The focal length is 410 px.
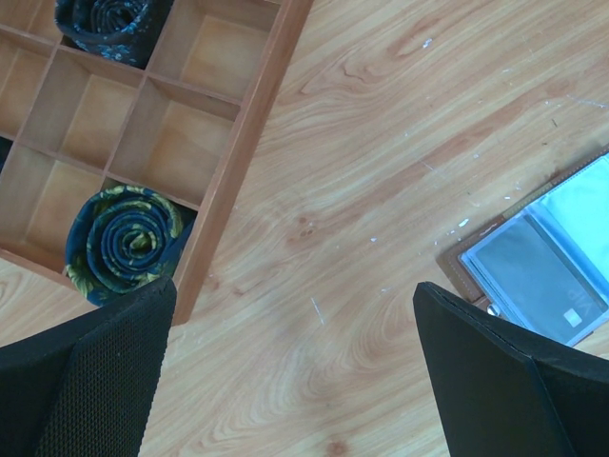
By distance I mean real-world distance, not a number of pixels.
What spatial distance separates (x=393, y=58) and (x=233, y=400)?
30.7 cm

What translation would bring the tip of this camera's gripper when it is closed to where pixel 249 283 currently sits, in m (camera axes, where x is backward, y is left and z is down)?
(-0.184, 0.041, 0.024)

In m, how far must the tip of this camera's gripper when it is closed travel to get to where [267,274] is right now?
0.185

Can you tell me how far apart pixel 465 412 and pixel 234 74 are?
0.324 m

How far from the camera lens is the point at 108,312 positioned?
103 mm

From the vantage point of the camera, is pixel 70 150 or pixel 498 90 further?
pixel 70 150

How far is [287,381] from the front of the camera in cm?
31.9

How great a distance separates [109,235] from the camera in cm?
30.3

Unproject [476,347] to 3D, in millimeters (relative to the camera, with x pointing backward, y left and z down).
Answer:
(-98, -41, 29)

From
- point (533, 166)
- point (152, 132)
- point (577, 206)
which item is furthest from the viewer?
point (152, 132)

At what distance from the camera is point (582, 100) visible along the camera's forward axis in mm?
321

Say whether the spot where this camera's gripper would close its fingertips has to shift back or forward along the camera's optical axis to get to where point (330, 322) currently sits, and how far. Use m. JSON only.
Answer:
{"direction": "forward", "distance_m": 0.172}

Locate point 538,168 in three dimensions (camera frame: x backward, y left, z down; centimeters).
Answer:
(-31.8, -18.0, -4.6)

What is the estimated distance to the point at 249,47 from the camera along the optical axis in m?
0.355

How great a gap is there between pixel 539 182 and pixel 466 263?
88 millimetres

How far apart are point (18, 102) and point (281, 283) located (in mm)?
300

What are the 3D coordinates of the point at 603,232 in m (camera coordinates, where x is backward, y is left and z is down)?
(-0.291, -0.211, 0.003)

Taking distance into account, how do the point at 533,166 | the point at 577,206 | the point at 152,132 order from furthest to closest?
the point at 152,132
the point at 533,166
the point at 577,206

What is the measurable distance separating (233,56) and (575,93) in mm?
278

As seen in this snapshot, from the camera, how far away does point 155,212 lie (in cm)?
29.6

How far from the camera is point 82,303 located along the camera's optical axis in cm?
34.5

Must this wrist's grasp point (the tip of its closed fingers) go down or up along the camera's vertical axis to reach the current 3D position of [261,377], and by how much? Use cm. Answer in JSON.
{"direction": "down", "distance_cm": 9.7}

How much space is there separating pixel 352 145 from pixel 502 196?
12.3 cm

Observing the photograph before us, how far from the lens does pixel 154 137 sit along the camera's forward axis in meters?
0.350

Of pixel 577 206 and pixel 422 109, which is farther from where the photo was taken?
pixel 422 109

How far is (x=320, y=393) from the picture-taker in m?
0.315

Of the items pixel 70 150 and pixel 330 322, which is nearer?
pixel 330 322
